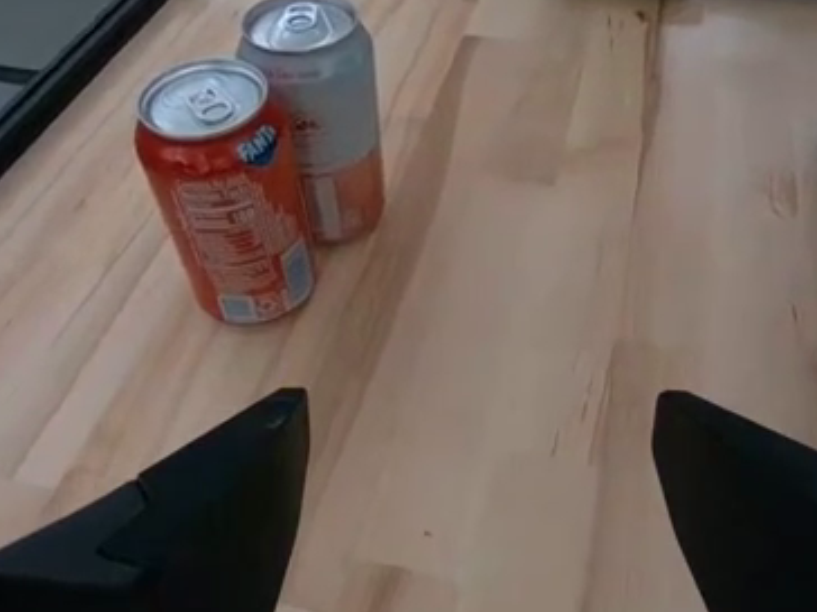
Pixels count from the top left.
How wide does the orange can at (216, 137) measure?
A: 25.3 cm B: 12.3 cm C: 6.0 cm D: 2.9 cm
-> C
How long is the orange can at (216, 137) in reality?
A: 3.2 cm B: 12.4 cm C: 5.0 cm D: 7.9 cm
-> B
